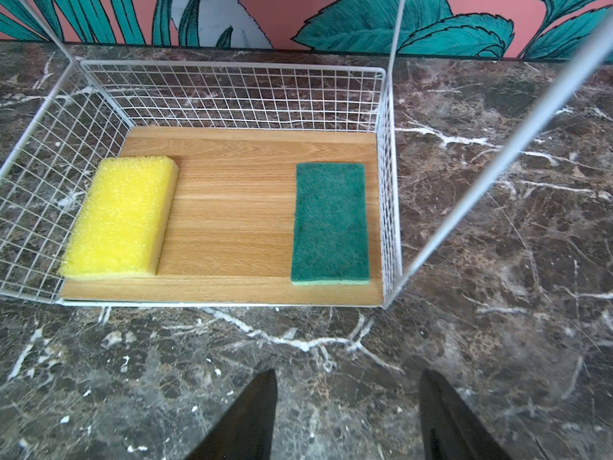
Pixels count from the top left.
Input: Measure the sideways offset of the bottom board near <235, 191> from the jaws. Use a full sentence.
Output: Relative to the jaws, the side-to-side position of the bottom board near <235, 191> is 120mm left.
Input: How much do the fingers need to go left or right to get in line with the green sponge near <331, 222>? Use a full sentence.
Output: In the left-right direction, the green sponge near <331, 222> is displaced from the claw by 15mm left.
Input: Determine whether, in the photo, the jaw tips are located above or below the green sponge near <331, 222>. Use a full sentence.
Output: In the photo, the jaw tips are below the green sponge near <331, 222>.
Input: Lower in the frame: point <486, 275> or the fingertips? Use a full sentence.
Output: The fingertips are lower in the frame.
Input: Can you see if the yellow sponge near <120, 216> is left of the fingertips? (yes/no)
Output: Yes.
